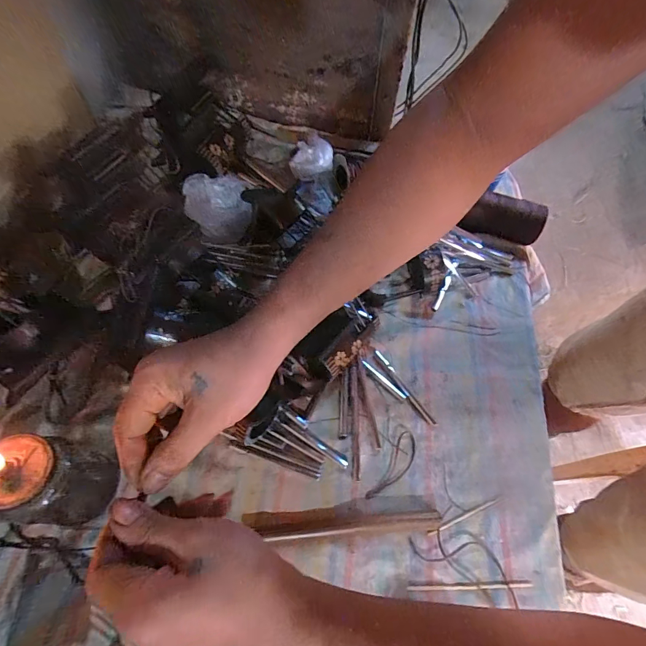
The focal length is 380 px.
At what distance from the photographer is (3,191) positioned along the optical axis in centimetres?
48.7

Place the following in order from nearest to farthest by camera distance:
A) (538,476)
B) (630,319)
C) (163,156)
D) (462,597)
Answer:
(462,597)
(538,476)
(630,319)
(163,156)

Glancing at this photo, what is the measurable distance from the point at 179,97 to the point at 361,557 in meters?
0.74

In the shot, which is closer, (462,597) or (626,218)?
(462,597)

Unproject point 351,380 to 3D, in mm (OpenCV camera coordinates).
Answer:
(37, 75, 497)

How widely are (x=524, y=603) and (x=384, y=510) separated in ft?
0.54

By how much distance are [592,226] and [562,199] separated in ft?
0.42

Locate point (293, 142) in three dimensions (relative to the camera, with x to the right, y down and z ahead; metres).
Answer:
(-0.052, -0.311, 0.672)

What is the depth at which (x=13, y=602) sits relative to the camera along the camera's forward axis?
36.3cm

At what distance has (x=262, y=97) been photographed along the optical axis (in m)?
0.64

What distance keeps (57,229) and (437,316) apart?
0.55 m

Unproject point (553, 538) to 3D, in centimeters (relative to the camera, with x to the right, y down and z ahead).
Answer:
(25.6, 24.1, 42.0)

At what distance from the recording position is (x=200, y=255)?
547 millimetres

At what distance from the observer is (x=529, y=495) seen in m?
0.44

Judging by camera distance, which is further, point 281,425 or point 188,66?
point 188,66

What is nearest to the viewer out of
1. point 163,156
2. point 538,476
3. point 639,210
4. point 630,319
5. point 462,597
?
point 462,597

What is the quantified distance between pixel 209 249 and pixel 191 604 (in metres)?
0.45

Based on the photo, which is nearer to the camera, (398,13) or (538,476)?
(538,476)

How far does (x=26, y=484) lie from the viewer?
0.30m

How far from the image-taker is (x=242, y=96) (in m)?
0.65

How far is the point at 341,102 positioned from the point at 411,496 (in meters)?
0.62

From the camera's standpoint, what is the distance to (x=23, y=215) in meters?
0.51

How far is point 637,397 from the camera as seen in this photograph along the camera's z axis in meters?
0.53
